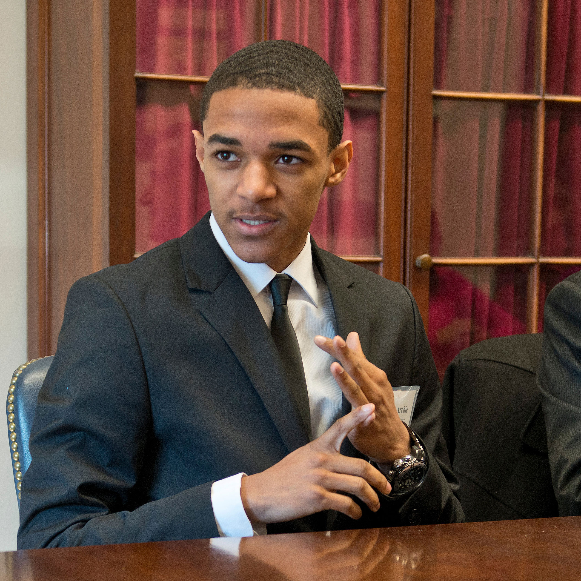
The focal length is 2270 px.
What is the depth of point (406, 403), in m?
2.226
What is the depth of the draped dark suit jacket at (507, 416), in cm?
243.8
